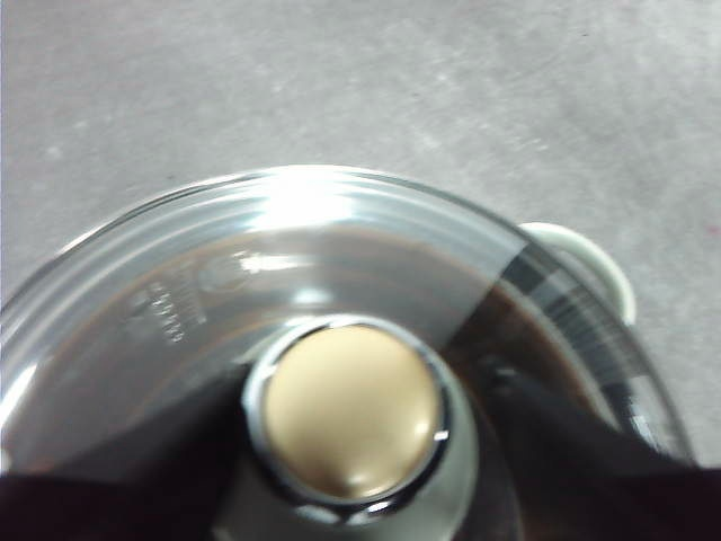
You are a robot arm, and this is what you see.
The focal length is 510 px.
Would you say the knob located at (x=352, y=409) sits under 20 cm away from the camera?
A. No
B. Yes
B
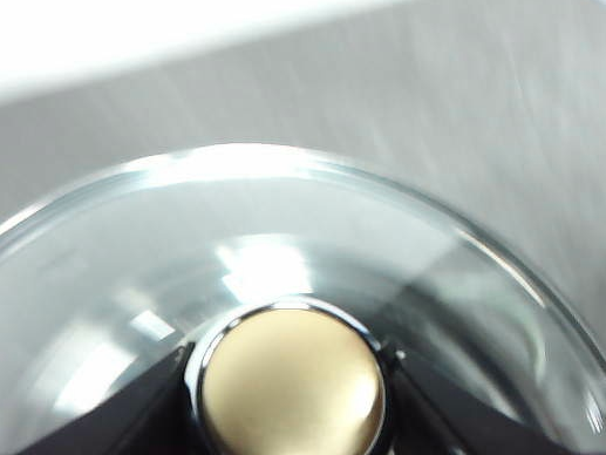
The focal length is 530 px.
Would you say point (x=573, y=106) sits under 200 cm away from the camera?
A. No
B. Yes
B
